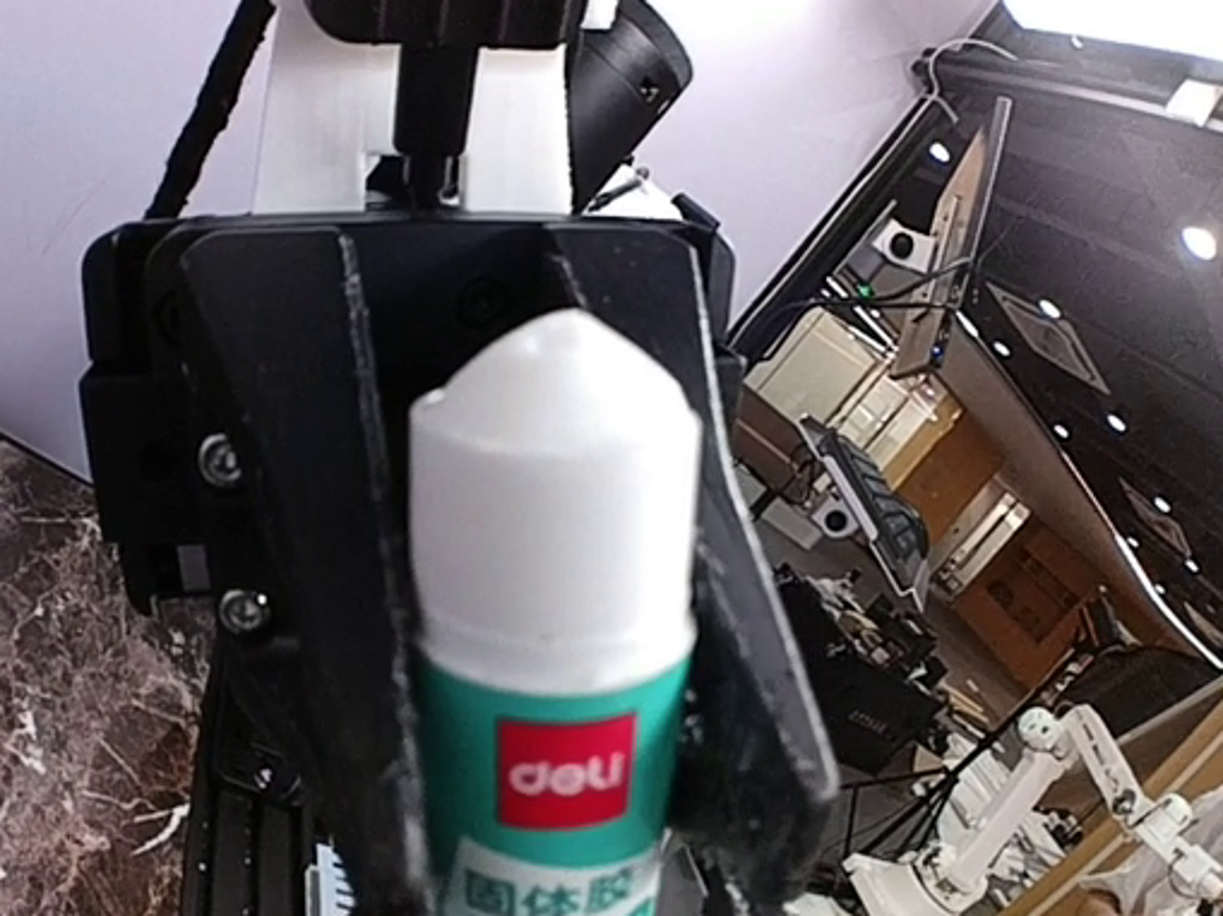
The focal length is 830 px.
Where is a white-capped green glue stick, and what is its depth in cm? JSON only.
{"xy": [556, 448], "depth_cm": 5.0}
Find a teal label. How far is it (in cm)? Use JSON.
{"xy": [546, 789], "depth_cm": 5.6}
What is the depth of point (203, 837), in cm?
43.0
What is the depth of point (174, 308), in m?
0.099
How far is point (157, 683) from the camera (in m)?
0.505
